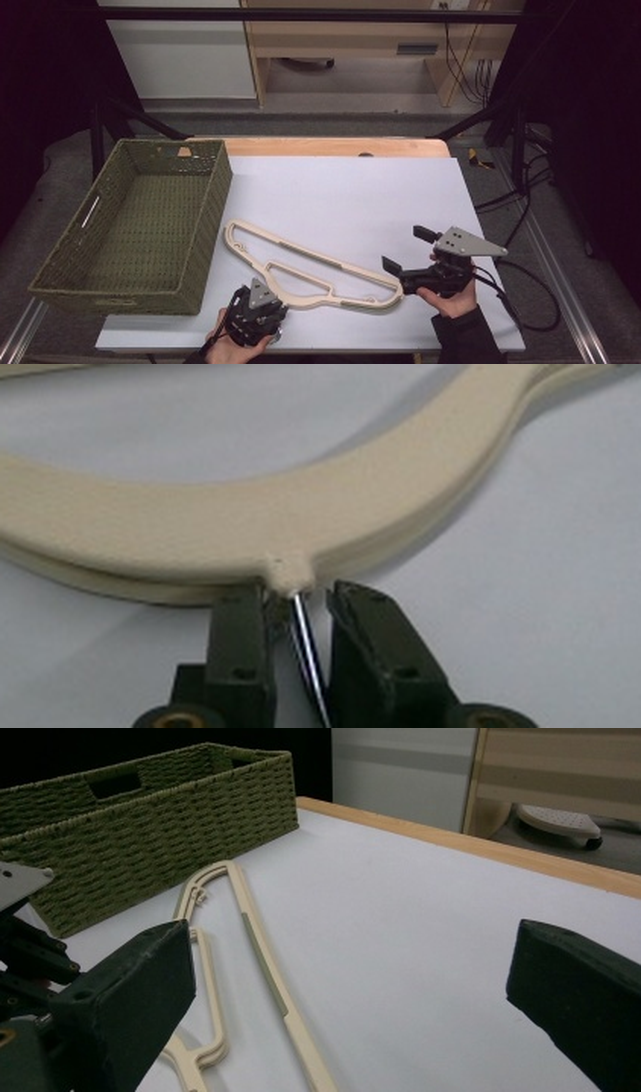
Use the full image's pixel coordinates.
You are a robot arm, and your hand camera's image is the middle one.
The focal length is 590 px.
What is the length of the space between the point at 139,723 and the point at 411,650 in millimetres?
36

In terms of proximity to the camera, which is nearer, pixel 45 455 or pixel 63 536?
pixel 63 536

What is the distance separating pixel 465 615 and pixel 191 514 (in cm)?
6.1

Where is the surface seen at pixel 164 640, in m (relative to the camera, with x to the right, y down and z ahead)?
(-0.030, 0.018, 0.108)

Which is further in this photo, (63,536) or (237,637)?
(63,536)

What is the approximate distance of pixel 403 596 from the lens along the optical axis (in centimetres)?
12.3

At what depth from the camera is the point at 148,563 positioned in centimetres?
10.2

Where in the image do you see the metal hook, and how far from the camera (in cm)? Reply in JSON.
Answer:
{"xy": [307, 669], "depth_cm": 9.1}

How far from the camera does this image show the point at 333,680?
9.0 centimetres

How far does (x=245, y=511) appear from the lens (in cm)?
9.4

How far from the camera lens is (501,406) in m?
0.13

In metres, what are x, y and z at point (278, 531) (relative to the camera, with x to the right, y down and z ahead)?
(-0.007, -0.002, 0.094)

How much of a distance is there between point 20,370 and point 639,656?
146 mm

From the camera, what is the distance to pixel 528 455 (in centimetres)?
14.6

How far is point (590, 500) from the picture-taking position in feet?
0.47

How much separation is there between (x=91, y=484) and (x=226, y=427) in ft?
0.12

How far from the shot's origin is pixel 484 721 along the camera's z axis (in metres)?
0.07

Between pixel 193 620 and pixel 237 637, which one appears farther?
pixel 193 620
